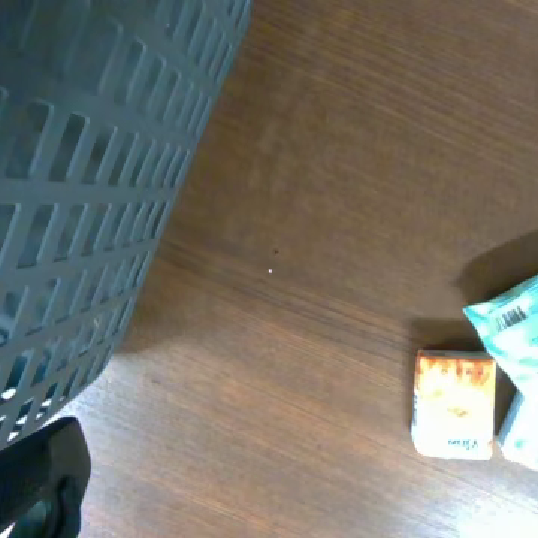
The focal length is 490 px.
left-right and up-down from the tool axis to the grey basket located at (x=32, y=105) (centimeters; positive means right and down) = (-10.1, -5.1)
